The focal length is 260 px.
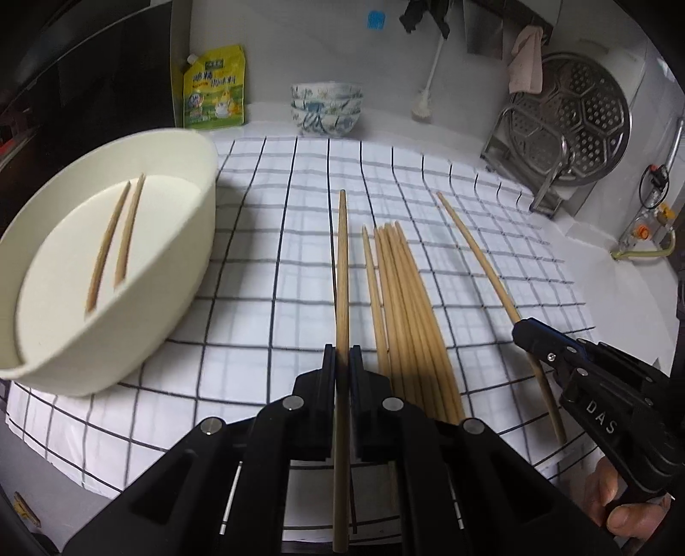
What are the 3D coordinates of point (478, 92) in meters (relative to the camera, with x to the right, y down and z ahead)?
(0.298, -0.425, 0.396)

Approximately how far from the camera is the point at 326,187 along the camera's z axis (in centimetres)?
29.9

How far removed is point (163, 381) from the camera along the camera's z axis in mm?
138

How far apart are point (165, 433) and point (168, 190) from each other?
23.6cm

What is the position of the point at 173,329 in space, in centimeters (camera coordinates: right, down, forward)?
(-12.4, 3.1, 16.3)

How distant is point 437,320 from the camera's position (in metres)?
0.202

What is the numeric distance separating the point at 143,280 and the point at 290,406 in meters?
0.092

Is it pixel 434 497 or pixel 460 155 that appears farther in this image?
pixel 460 155

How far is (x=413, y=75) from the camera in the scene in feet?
1.255

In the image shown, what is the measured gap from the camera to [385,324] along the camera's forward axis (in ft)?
0.644

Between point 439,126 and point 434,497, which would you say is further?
point 439,126

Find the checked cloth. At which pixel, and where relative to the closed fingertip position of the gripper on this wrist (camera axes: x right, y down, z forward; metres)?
(266, 264), offset (-0.063, -0.053, 0.082)

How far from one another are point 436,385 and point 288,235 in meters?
0.179

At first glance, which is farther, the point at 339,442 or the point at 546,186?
the point at 546,186

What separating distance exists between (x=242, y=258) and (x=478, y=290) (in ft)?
0.736

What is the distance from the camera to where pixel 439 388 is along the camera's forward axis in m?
0.167

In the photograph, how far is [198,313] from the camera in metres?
0.175

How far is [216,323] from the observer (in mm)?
173
